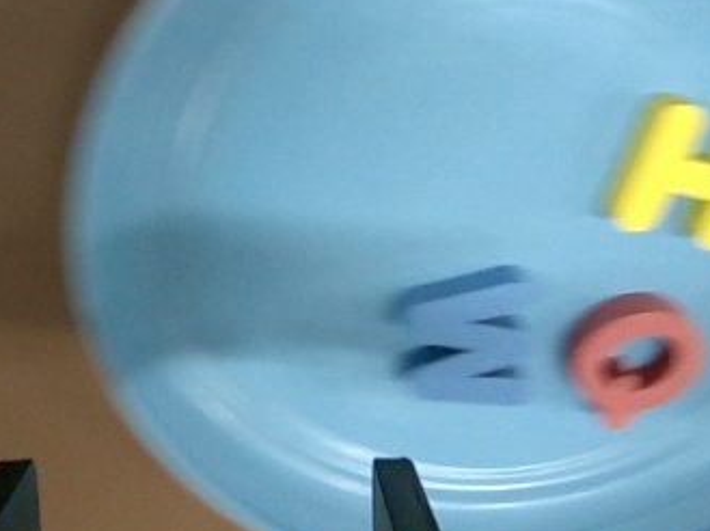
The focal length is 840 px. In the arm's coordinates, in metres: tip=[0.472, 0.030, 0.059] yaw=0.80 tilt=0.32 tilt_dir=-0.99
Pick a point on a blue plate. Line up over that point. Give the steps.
Blue plate: at (376, 93)
Going straight down, the gripper lands at: (229, 335)
Gap right in the image ≈ 0.033 m
Gap up in the image ≈ 0.063 m
Image right, in the arm's axes = (cos(yaw), sin(yaw)) = (cos(0.80), sin(0.80)) = (0.697, 0.717)
Image up, in the arm's axes = (-sin(yaw), cos(yaw)) = (-0.717, 0.697)
Move = gap right × image right + gap up × image up = 0.033 × (0.697, 0.717) + 0.063 × (-0.717, 0.697) = (-0.022, 0.068) m
New position = tip + move = (0.472, 0.030) + (-0.022, 0.068) = (0.450, 0.098) m
Distance to move = √((-0.022)² + 0.068²) = 0.071 m
Lined up before the move (within 0.02 m)? 0.071 ≥ 0.02, so no
